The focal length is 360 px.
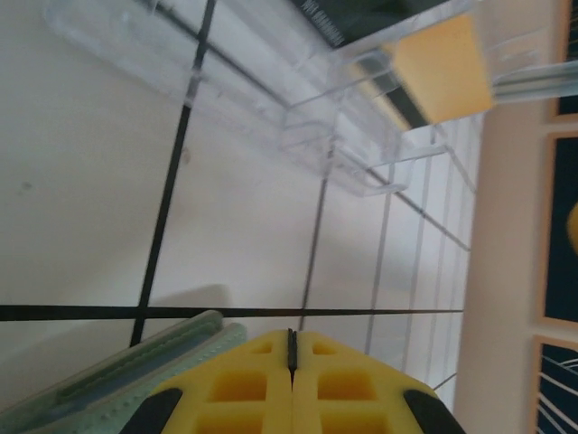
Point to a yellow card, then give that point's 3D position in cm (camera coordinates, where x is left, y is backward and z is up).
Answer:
(442,68), at (-7.2, -16.5, 7.0)

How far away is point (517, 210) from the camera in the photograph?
2.019 feet

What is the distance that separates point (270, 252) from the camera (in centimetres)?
17.0

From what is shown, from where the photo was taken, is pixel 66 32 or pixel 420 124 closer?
pixel 66 32

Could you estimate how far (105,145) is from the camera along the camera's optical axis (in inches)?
4.12

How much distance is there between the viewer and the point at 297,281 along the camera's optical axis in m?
0.190

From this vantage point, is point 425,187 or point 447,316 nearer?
point 425,187

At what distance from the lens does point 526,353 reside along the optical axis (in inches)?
22.18

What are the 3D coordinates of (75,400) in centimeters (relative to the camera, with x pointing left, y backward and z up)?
(5.8, -9.6, -4.9)

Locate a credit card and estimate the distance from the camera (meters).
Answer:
[291,344], 0.082 meters

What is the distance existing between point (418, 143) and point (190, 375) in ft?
1.056

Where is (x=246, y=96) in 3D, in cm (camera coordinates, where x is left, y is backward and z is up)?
(1.7, -14.9, 5.1)

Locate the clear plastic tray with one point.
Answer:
(361,136)

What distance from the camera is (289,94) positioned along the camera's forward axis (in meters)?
0.172

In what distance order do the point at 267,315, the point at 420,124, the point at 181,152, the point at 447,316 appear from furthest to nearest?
the point at 447,316, the point at 420,124, the point at 267,315, the point at 181,152

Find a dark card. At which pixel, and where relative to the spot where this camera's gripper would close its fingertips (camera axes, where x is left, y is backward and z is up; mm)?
(361, 18), offset (-27, -43, 111)

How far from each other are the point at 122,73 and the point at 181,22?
0.102 feet

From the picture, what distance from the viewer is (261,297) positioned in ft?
0.548

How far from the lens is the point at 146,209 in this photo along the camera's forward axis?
0.117 m

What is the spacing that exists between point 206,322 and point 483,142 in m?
0.688

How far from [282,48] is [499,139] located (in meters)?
0.635
